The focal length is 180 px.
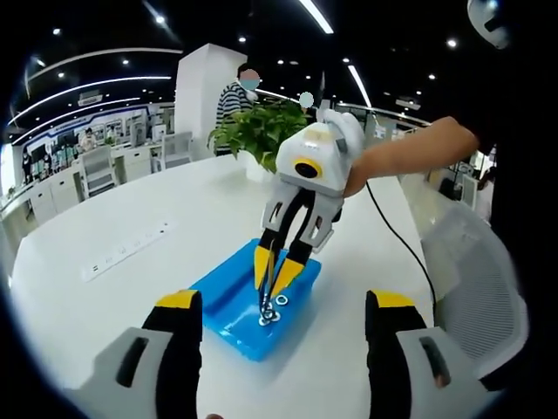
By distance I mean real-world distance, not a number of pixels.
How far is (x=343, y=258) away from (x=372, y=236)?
13.2cm

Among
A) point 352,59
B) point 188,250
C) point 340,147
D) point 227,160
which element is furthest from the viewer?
point 352,59

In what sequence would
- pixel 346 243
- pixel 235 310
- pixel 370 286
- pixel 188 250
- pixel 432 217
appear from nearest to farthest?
1. pixel 235 310
2. pixel 370 286
3. pixel 188 250
4. pixel 346 243
5. pixel 432 217

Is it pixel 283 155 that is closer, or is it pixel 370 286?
pixel 283 155

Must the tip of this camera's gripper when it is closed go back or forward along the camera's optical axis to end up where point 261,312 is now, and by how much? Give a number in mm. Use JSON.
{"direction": "forward", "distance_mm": 101}

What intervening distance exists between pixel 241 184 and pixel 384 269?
574 millimetres

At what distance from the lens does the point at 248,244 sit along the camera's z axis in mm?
288

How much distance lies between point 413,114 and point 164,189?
644.4cm

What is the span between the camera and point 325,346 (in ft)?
0.607

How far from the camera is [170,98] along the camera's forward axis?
3.647 meters

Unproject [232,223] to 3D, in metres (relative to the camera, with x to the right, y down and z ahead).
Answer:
(-0.126, 0.031, 0.445)

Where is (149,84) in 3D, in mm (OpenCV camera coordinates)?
(-3661, -3454, 3128)

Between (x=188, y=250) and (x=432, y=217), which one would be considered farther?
(x=432, y=217)

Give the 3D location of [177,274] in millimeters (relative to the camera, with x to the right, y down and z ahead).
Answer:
(-186, 113, 272)

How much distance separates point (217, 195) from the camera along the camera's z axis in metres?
0.589

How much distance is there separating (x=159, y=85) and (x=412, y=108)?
7.337m

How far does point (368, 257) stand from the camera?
0.357m

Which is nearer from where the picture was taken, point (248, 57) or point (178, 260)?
point (178, 260)

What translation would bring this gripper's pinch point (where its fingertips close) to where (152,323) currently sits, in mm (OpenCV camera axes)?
(-58, -11, -64)

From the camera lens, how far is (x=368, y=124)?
500.8cm

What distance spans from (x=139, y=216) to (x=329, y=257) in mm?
525

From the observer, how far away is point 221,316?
21.6 cm

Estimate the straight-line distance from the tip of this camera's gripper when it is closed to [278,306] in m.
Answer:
0.151

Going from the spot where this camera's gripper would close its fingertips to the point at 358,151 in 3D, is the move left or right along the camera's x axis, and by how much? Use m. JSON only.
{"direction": "right", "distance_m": 0.068}

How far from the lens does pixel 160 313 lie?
0.060 m

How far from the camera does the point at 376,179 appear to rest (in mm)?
973

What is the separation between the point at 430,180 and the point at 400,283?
5206mm
